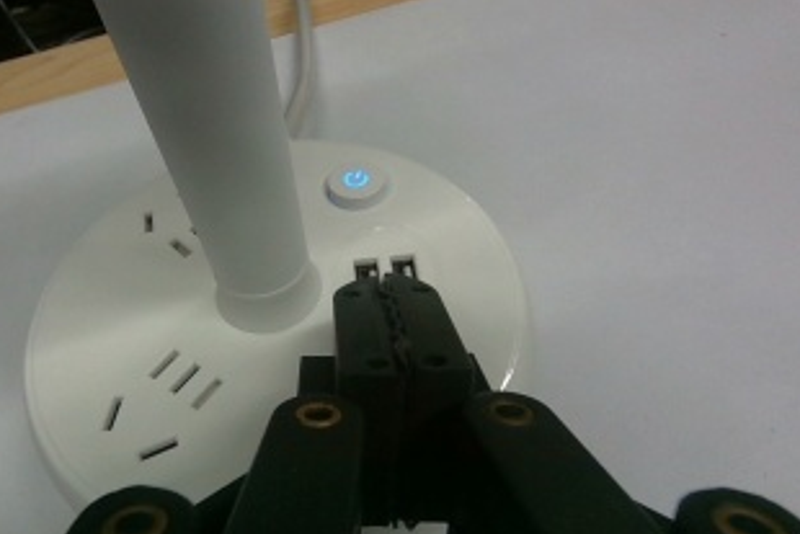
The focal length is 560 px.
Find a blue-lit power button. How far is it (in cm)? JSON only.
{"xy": [357, 184], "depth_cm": 14.7}
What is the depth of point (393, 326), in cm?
9.0
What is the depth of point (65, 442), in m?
0.11
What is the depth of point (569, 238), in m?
0.17
